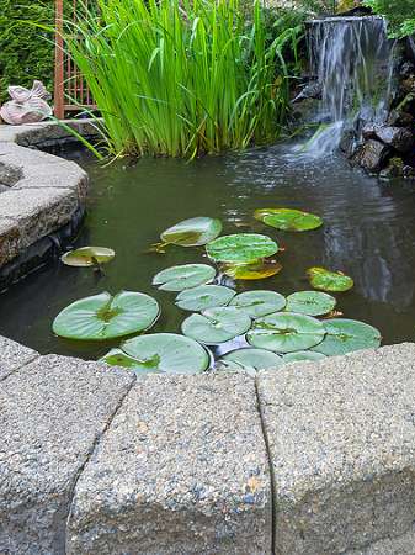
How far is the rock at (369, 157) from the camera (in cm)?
390.4
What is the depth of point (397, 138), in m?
3.90
